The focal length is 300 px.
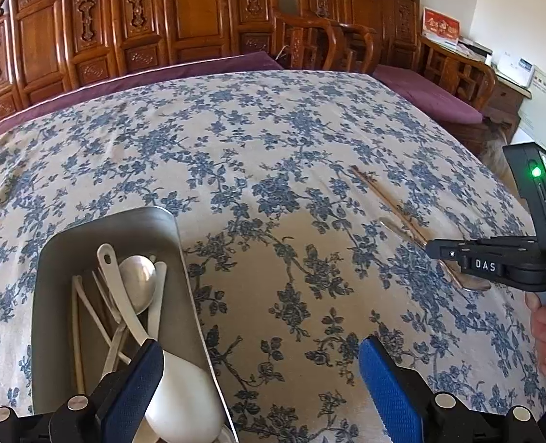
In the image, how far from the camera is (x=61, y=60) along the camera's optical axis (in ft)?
2.944

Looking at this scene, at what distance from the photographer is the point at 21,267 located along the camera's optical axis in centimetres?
23.6

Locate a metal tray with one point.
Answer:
(195, 321)

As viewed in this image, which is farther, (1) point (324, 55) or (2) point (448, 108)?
(2) point (448, 108)

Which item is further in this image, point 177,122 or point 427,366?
point 177,122

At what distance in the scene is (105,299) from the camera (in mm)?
214

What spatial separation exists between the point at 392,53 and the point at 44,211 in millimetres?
1632

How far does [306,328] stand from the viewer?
0.726ft

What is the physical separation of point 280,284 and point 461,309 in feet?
0.596

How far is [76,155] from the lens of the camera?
38.1cm

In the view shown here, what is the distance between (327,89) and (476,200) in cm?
38.4

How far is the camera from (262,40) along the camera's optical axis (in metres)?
1.153

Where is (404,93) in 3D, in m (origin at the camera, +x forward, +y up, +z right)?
(0.919, 0.470, 0.466)

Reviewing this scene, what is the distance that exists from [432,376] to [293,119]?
0.413m

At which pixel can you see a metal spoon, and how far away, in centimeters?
[140, 280], 21.6 centimeters

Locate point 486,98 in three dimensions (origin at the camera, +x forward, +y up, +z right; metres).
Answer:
(1.012, 0.602, 0.966)

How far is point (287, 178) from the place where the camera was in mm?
354

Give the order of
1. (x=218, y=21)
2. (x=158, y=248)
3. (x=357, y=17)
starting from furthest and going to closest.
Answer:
(x=357, y=17) > (x=218, y=21) > (x=158, y=248)

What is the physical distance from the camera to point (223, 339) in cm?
21.0
